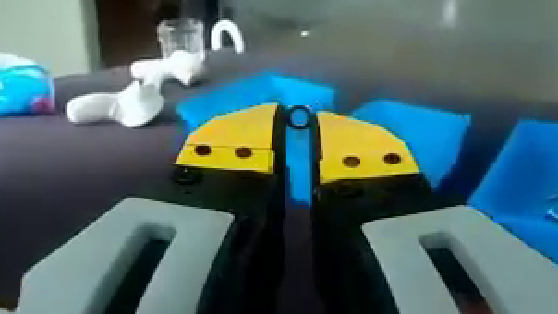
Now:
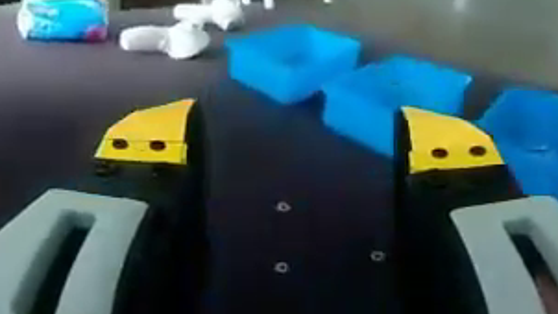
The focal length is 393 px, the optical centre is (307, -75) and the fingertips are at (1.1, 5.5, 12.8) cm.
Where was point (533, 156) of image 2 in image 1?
[556, 214]
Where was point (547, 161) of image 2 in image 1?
out of view
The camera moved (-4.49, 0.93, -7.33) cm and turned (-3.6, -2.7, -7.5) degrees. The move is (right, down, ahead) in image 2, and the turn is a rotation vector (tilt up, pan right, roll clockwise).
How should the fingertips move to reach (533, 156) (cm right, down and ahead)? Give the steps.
Same point in image 1: (556, 214)
Lens distortion: too large to triangulate
Estimated depth ≈ 24.8 cm
Right of the camera ≈ 19.0 cm
Down from the camera ≈ 19.4 cm
From the fingertips = (right, down, depth) − fingertips = (19.0, 19.4, 24.8) − (1.1, 5.5, 12.8) = (17.9, 13.9, 12.0) cm
If I closed now, would that point be between the fingertips? no
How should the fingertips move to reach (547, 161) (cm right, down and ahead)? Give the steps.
Same point in image 1: out of view, so can't triangulate
Estimated depth ≈ 23.9 cm
Right of the camera ≈ 20.2 cm
Down from the camera ≈ 19.8 cm
From the fingertips = (right, down, depth) − fingertips = (20.2, 19.8, 23.9) − (1.1, 5.5, 12.8) = (19.1, 14.3, 11.1) cm
If I closed now, would that point be between the fingertips? no
